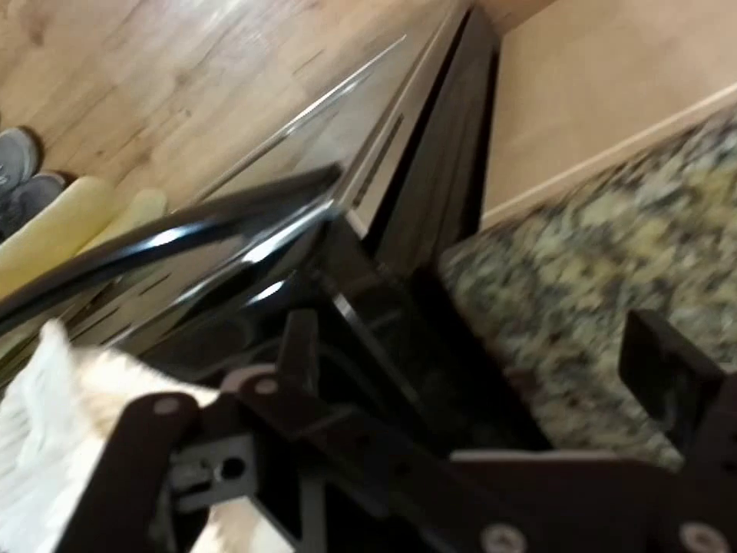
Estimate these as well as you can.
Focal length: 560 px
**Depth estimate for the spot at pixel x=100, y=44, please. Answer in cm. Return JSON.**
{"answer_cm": 119.7}

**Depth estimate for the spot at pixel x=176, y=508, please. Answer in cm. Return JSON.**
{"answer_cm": 8.9}

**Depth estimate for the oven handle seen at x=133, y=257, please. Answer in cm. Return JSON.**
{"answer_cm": 35.6}

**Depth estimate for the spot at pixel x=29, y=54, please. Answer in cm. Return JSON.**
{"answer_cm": 124.8}

